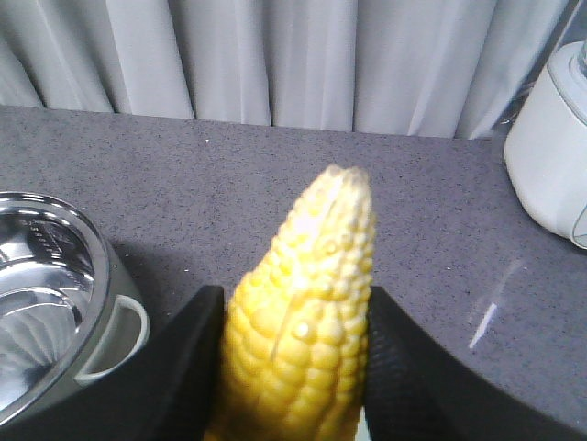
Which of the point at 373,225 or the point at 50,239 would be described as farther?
the point at 50,239

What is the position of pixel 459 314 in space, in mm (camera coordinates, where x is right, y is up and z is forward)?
(182, -121, 503)

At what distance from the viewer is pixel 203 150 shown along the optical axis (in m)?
0.685

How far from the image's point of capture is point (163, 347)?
8.5cm

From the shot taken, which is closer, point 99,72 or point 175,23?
point 175,23

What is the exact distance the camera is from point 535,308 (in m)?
0.508

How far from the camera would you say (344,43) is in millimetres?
598

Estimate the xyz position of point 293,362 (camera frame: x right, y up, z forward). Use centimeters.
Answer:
(0.0, -3.3, 9.6)

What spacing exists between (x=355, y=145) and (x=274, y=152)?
0.123 meters

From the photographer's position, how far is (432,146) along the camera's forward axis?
68.5cm

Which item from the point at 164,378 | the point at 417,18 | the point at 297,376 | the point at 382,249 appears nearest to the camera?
the point at 164,378

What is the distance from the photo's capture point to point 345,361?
0.100 metres

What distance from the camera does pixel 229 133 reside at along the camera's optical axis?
0.710 metres

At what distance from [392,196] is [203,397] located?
0.550 metres

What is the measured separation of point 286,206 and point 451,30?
303 mm

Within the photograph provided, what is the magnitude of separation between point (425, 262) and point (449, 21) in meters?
0.298

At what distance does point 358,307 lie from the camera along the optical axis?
0.104m

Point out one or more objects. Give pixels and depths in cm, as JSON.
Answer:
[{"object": "curtain", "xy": [275, 55], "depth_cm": 65.8}]
